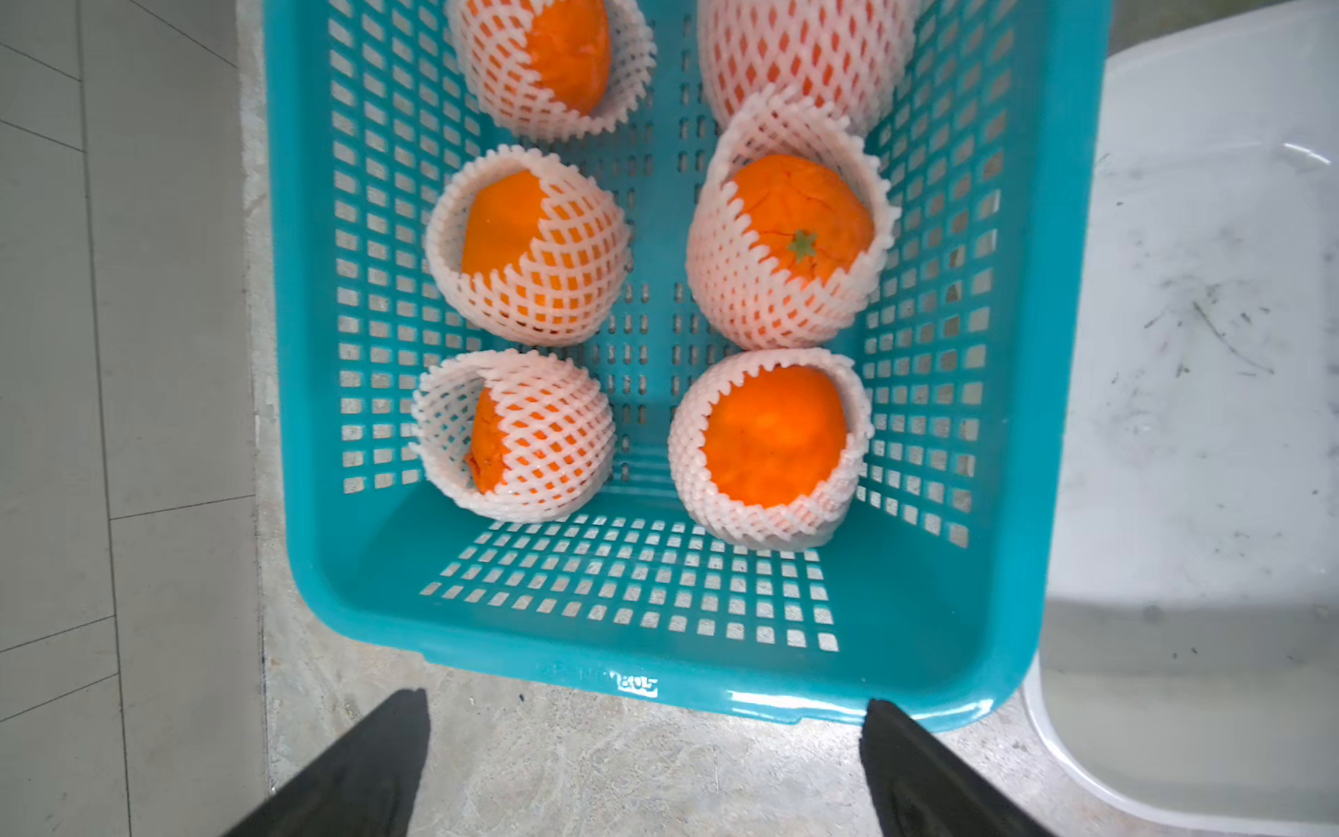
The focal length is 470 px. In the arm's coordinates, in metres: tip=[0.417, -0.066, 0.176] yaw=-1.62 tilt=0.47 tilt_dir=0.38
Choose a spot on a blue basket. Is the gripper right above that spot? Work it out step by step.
Blue basket: at (723, 688)
Where the gripper would land: (705, 547)
Gap right in the picture ≈ 0.011 m
Gap up in the picture ≈ -0.026 m
Picture right, in the arm's axes = (cos(yaw), sin(yaw)) = (cos(-1.62), sin(-1.62)) = (-0.049, -0.999)
Picture up, in the arm's axes = (-sin(yaw), cos(yaw)) = (0.999, -0.049)
Move = gap right * picture right + gap up * picture up = 0.011 * (-0.049, -0.999) + (-0.026) * (0.999, -0.049) = (-0.027, -0.010) m
New position = tip + move = (0.417, -0.066) + (-0.027, -0.010) = (0.390, -0.076) m
Distance to move = sqrt((-0.027)^2 + (-0.010)^2) = 0.029 m
Lined up (within 0.02 m)? 0.029 >= 0.02, so no
